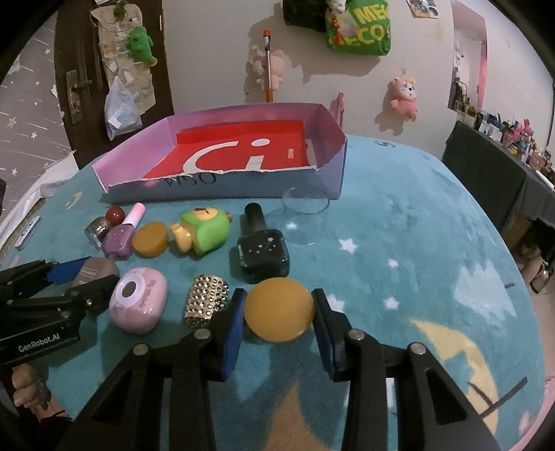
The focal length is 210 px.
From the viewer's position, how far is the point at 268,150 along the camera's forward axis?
31.6cm

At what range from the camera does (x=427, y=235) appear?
0.18m

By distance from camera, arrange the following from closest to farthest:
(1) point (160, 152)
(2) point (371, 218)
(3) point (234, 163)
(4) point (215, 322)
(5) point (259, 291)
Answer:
(4) point (215, 322) < (5) point (259, 291) < (2) point (371, 218) < (3) point (234, 163) < (1) point (160, 152)

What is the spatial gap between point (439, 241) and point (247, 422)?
22.1 centimetres

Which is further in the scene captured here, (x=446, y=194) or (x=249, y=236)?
(x=446, y=194)

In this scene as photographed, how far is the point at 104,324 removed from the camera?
0.12 meters

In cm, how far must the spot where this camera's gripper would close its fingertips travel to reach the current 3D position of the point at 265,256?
3.1

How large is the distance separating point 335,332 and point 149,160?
1.269ft

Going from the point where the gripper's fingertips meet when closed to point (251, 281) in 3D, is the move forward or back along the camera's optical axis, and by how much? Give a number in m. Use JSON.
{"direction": "forward", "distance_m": 0.019}

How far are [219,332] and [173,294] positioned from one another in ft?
0.28

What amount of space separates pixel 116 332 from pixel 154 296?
5.3cm

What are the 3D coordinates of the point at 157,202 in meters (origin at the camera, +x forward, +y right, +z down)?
(0.232, -0.151, -0.049)

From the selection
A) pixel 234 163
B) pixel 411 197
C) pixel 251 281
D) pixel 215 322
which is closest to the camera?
pixel 215 322

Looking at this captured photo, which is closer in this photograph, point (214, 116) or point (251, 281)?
point (251, 281)

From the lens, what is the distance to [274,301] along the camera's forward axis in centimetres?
10.9

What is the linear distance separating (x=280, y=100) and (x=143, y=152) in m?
1.01

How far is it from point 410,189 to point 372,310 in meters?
0.19

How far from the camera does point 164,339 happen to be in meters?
0.12

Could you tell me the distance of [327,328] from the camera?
81 mm

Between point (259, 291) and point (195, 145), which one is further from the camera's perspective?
point (195, 145)

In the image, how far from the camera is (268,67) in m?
0.80

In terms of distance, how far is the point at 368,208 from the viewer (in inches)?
8.18

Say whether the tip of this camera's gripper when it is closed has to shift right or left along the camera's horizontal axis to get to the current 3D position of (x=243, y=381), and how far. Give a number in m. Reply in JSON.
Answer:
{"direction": "left", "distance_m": 0.021}

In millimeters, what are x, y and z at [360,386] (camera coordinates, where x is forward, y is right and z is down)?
(49, 24, 43)

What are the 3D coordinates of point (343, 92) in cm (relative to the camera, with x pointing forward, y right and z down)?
(92.5, 36.2, -82.3)

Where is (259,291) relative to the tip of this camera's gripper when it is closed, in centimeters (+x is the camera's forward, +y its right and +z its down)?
(-1.6, -1.1, -0.9)

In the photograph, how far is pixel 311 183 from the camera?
20.0 cm
